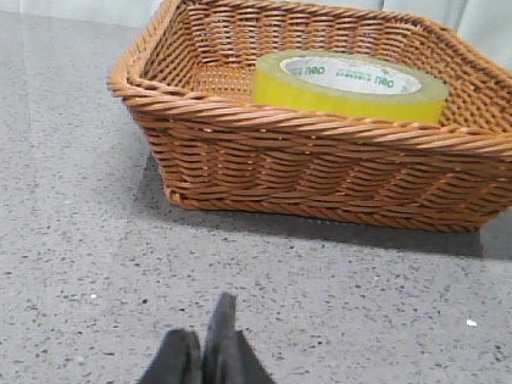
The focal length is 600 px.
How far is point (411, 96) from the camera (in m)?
0.318
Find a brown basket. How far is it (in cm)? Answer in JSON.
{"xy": [229, 154], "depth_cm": 28.2}
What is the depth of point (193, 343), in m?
0.118
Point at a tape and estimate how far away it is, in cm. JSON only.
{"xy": [289, 82], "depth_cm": 31.8}
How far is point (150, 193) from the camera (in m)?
0.333
